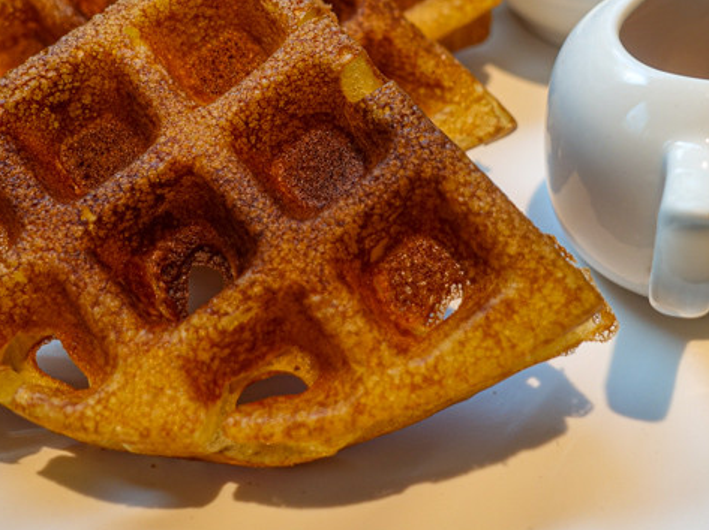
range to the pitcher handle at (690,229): 19.9 cm.
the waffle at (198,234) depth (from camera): 23.4 cm.
